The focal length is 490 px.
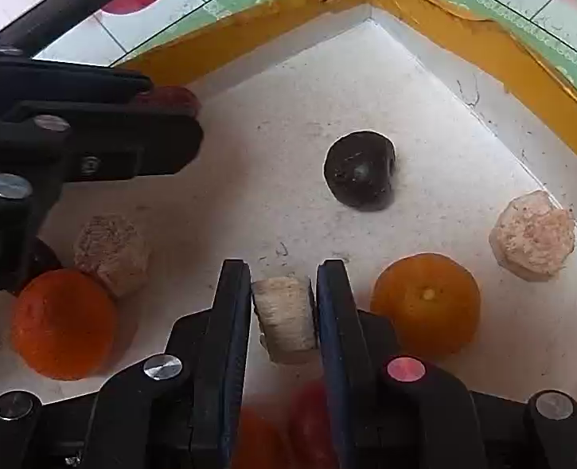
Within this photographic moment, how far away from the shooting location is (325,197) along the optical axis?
0.564 feet

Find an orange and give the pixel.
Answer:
(426, 310)

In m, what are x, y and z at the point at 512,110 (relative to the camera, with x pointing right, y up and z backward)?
(0.081, 0.042, -0.158)

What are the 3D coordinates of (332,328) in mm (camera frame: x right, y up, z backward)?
(9, -19, -98)

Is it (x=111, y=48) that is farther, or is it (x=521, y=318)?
(x=111, y=48)

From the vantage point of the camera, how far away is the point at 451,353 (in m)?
0.133

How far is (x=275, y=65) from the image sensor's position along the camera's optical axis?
197 mm

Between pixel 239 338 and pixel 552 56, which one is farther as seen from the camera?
pixel 552 56

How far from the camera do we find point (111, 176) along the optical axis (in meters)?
0.107

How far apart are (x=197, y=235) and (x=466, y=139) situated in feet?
0.348

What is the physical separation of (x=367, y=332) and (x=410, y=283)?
1.49 inches

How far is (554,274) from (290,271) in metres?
0.091

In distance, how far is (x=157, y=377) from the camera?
0.079 meters

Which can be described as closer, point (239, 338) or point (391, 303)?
point (239, 338)

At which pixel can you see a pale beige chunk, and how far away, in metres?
[283,318], 0.114 metres

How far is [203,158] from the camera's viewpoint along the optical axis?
7.19 inches

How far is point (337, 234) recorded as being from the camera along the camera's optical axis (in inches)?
6.54

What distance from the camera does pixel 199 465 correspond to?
0.071 metres

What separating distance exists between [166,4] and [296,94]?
96 mm
